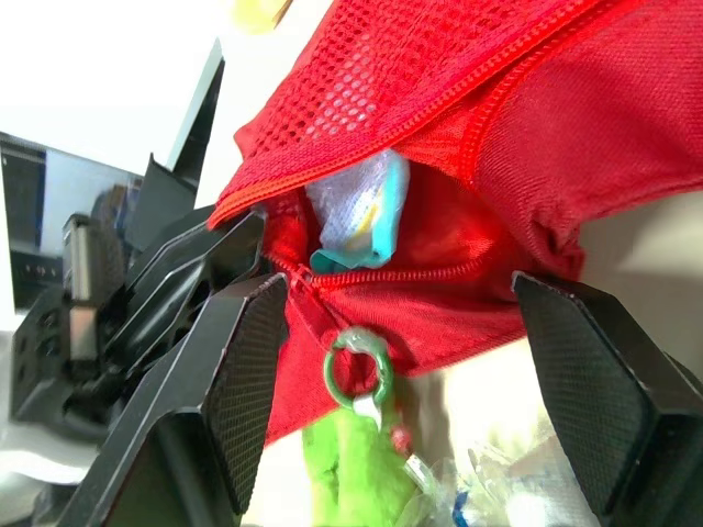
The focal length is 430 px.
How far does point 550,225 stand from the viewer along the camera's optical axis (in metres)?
0.091

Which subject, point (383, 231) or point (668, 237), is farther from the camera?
point (383, 231)

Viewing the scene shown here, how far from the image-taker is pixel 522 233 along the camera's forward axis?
0.094 metres

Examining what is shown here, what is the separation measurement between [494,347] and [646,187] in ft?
0.193

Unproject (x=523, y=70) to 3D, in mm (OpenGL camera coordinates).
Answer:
(32, 36, -79)

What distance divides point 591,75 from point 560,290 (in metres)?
0.039

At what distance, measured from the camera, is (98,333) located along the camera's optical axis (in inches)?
5.40

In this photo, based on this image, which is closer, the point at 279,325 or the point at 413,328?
the point at 279,325

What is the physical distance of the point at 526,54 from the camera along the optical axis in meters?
0.078

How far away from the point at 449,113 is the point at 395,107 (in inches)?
0.54

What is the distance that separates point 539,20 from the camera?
0.074 meters

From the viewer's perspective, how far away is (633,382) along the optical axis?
6.0 cm

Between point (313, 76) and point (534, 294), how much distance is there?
0.293 feet

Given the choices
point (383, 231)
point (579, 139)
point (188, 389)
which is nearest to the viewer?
point (188, 389)

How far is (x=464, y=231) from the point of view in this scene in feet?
0.429

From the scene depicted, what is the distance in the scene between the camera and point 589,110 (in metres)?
0.080

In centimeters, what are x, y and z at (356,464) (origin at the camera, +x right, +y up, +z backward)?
(0.1, -6.5, -14.0)
